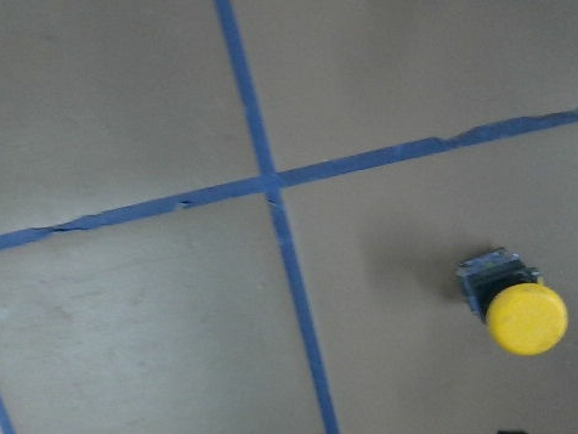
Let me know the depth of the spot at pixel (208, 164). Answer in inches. 14 inches
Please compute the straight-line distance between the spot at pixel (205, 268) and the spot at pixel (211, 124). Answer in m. 0.09 metres
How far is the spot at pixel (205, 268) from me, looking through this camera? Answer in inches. 15 inches
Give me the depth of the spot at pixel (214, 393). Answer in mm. 390 millimetres
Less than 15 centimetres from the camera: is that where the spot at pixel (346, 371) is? nope
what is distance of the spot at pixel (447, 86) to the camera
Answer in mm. 333 millimetres
